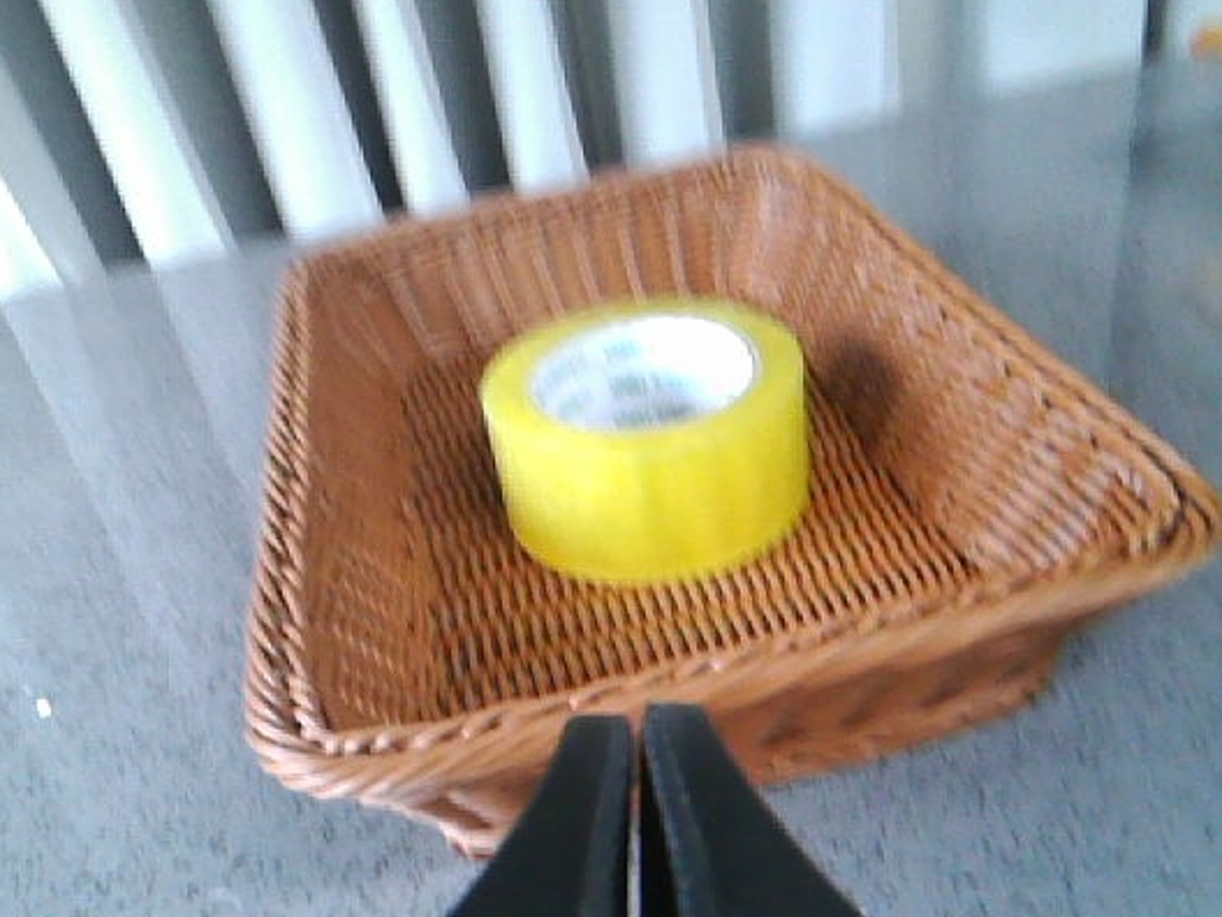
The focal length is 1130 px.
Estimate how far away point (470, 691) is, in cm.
33.5
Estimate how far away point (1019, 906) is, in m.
0.27
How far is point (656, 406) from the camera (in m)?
0.44
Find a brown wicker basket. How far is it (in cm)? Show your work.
Position in the image: (991, 508)
Edge pixels: (258, 581), (1083, 382)
Size in the image = √((1083 - 258)² + (581 - 382)²) = 849 px
True size ≈ 23.8 cm
Distance = focal length × true size / size in the image = 1130 × 23.8 / 849 = 31.7 cm
